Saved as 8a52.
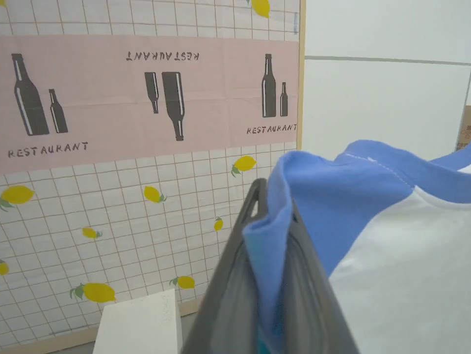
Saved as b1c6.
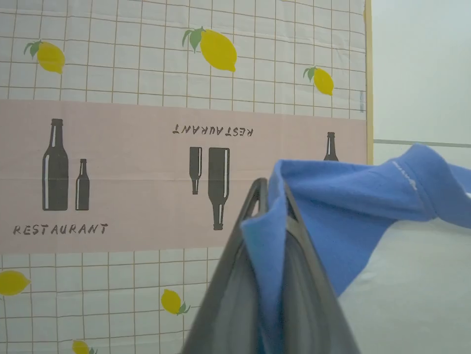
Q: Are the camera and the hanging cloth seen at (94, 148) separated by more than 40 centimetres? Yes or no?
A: yes
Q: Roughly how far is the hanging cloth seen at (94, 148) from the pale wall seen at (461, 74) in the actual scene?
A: 122.9 centimetres
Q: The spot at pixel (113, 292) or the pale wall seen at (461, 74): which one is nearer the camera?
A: the spot at pixel (113, 292)
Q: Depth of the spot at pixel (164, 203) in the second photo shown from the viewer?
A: 51.8 centimetres
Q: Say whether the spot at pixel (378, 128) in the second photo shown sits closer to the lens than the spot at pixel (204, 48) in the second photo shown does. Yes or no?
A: no
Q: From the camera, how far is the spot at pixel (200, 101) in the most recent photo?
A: 52.3 centimetres
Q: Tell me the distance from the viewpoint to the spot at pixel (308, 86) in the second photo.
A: 55.6 centimetres
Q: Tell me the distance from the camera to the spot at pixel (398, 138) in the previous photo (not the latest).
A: 113.4 centimetres
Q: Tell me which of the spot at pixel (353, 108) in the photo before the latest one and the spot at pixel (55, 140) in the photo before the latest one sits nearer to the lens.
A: the spot at pixel (55, 140) in the photo before the latest one
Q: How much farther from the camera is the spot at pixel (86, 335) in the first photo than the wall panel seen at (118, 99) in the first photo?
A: 22.5 centimetres
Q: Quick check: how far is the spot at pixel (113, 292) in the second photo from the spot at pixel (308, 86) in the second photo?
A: 62.0 centimetres
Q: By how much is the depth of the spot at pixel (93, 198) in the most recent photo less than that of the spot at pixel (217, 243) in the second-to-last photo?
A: 33.4 centimetres
